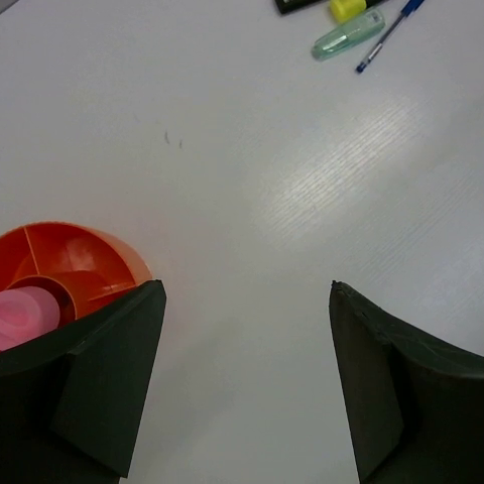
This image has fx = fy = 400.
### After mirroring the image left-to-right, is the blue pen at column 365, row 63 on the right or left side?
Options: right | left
left

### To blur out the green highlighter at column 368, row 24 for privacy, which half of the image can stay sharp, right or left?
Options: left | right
left

